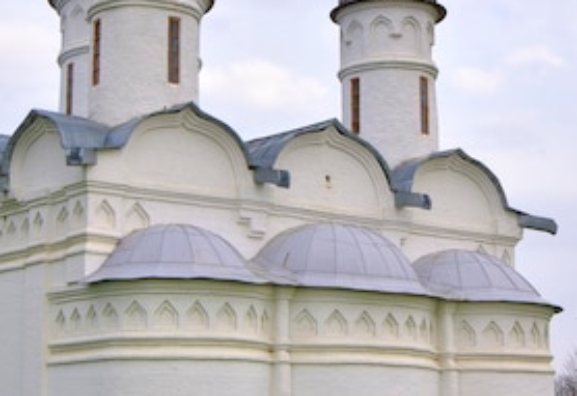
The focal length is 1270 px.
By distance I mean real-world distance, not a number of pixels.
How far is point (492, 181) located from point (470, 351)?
4.25 metres

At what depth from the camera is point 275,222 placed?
1909 centimetres

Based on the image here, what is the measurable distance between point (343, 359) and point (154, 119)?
14.0 ft

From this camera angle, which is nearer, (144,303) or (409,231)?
(144,303)

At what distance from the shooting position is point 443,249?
2111 cm

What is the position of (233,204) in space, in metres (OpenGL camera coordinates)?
(-0.81, -0.09, -18.64)

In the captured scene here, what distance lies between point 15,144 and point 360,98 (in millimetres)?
6873

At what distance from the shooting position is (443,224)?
21.4 m

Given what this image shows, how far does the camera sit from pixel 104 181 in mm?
17328

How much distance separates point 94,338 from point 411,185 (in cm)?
682

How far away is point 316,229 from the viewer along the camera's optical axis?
18.2 m

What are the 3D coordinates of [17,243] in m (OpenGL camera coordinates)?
(-3.96, -0.67, -18.44)

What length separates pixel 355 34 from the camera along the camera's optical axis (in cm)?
2311

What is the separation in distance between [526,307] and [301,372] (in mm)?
4140

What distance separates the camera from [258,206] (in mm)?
18787

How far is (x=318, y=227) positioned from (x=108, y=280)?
136 inches

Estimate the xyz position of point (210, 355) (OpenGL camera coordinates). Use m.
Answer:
(-1.00, -2.03, -16.34)

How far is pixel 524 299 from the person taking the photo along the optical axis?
761 inches

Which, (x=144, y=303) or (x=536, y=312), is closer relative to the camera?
(x=144, y=303)

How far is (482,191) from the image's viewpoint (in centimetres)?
2220
